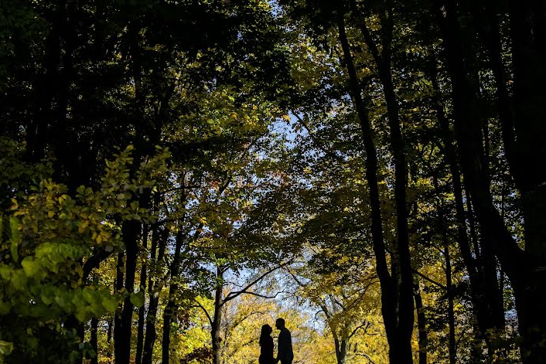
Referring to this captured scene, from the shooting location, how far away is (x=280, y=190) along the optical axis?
24.1 metres

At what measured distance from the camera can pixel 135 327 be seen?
121 feet

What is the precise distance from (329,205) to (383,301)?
239 inches

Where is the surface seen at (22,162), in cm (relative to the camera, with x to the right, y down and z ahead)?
(-515, -40, 1430)

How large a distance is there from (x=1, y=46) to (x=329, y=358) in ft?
145

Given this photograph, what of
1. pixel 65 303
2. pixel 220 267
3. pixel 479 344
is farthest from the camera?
pixel 220 267

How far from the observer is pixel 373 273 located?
28678mm

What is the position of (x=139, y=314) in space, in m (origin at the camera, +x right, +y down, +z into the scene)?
(-5.17, 5.16, 26.97)

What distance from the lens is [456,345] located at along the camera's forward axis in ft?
58.1

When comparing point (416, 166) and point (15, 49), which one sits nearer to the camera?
point (15, 49)

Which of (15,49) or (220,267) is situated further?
(220,267)

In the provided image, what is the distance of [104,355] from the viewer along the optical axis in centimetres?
3957

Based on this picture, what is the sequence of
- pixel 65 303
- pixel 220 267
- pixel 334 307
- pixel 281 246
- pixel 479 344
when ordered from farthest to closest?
1. pixel 334 307
2. pixel 220 267
3. pixel 281 246
4. pixel 479 344
5. pixel 65 303

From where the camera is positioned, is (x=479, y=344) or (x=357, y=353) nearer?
(x=479, y=344)

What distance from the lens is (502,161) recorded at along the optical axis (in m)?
21.3

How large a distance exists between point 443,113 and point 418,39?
5198mm

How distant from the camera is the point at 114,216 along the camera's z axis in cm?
2086

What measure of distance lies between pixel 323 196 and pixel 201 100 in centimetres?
518

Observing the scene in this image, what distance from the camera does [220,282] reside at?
26.8 meters

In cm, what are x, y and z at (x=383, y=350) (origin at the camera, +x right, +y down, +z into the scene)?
(751, 1148, 4715)

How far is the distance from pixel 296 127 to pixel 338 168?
6.62ft

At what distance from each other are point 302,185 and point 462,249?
5936 millimetres

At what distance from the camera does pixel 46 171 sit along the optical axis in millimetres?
14334
